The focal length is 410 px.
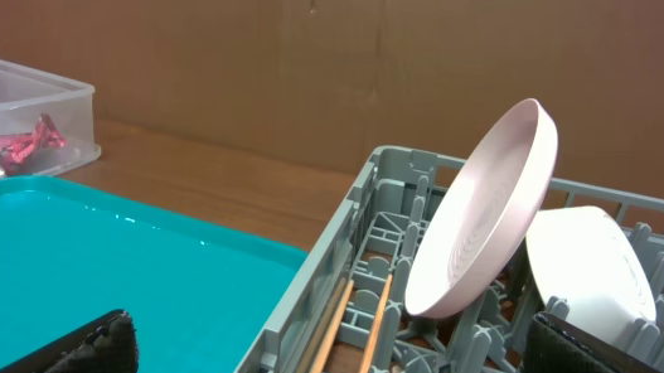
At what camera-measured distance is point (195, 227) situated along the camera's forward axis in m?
0.451

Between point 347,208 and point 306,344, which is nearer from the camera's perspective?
point 306,344

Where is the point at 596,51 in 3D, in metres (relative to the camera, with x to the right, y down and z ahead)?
(0.328, -0.168, 0.504)

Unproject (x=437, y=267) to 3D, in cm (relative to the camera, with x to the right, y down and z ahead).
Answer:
(9.0, 6.9, 34.8)

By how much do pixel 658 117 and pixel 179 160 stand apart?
66.1cm

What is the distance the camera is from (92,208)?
47.7 cm

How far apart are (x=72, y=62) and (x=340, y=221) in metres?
0.703

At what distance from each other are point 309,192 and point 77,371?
1.689 ft

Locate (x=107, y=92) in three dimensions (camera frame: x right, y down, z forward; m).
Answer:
(-0.417, -0.174, 0.751)

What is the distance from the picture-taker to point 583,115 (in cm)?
53.6

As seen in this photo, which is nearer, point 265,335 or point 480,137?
point 265,335

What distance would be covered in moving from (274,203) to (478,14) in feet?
1.188

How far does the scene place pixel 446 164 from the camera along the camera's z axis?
0.484m

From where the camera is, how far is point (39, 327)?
1.028ft

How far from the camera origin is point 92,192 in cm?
48.8

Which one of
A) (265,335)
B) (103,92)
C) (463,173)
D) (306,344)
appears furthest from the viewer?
(103,92)

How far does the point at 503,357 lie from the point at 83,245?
1.330 ft

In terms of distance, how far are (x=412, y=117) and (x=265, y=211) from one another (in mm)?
255

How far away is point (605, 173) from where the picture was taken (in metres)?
0.554

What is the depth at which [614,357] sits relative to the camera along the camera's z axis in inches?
2.77

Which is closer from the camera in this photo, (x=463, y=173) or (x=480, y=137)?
(x=463, y=173)

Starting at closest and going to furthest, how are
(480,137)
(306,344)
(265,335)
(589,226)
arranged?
(265,335) < (306,344) < (589,226) < (480,137)

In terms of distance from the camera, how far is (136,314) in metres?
0.337
